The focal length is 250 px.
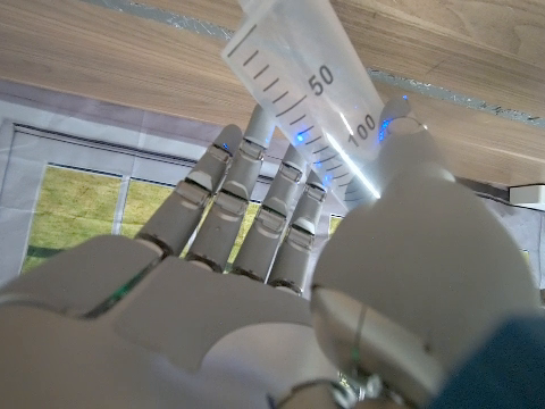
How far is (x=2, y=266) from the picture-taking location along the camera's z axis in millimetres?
424

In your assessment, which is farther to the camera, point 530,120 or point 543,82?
point 530,120

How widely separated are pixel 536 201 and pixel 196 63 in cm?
82.4

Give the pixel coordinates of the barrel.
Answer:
(300,91)

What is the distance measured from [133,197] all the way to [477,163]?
2.235ft

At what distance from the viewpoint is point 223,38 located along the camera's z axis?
27.6 centimetres

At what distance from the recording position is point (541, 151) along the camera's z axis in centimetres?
43.0

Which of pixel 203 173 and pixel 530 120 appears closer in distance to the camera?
pixel 203 173

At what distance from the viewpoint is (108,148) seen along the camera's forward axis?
47.0 cm

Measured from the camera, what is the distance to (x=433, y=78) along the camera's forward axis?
28.7cm

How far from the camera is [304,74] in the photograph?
0.323ft

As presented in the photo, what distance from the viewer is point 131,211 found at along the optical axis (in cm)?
46.4

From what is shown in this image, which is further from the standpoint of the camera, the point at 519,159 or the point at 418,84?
the point at 519,159

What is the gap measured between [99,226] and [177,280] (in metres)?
0.473

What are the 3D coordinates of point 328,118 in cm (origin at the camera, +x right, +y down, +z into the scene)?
(2.4, -3.4, 10.9)

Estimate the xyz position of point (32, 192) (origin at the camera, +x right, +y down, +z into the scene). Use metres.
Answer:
(-0.401, -0.018, 0.441)

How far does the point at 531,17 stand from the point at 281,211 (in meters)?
0.258

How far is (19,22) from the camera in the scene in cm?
29.5
